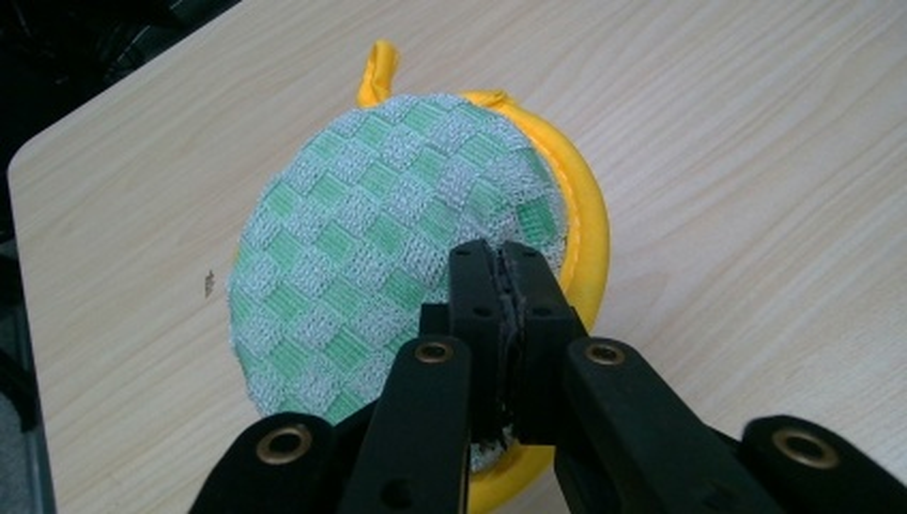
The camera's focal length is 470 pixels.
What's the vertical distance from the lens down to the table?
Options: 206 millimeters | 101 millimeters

206 millimeters

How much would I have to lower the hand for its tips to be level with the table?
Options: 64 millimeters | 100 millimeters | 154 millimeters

100 millimeters

